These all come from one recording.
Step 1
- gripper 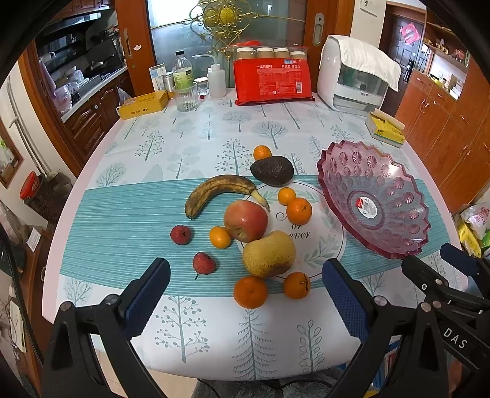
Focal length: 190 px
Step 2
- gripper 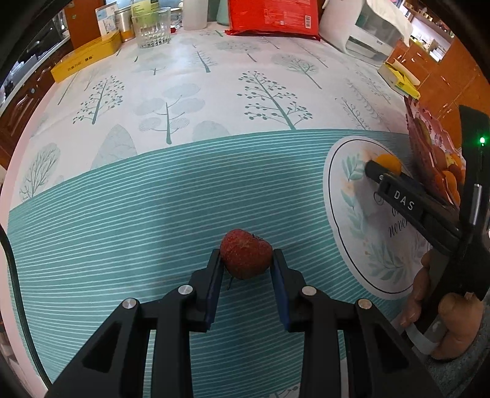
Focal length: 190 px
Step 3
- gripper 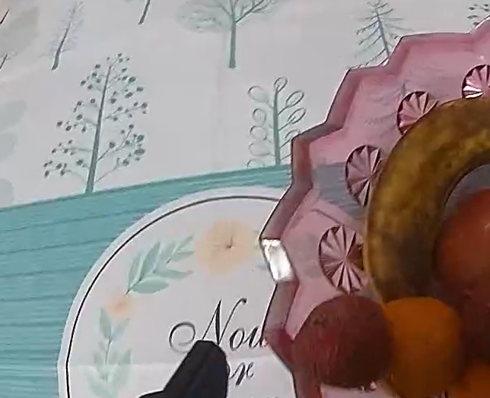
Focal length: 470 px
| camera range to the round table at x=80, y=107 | 0.343 metres |
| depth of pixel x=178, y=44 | 0.350 metres |
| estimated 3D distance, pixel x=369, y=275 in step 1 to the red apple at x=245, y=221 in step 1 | 0.240 metres |
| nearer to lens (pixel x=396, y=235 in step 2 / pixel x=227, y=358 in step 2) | pixel x=227, y=358 in step 2 |
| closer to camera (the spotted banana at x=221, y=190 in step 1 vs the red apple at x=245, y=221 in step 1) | the red apple |
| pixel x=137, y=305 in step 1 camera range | 0.067 metres |
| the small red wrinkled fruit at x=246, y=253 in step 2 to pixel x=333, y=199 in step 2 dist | 0.104 metres |
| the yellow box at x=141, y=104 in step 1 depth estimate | 0.523 metres |
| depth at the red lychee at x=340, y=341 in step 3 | 0.137 metres |
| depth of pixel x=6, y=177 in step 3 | 0.328 metres |
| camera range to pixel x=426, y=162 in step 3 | 0.182 metres |
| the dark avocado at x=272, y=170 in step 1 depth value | 0.326 metres |
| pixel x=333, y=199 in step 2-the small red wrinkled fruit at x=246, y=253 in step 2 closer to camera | the small red wrinkled fruit at x=246, y=253 in step 2 |
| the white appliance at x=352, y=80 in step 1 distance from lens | 0.448 metres |
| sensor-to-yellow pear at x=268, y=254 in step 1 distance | 0.221 metres |
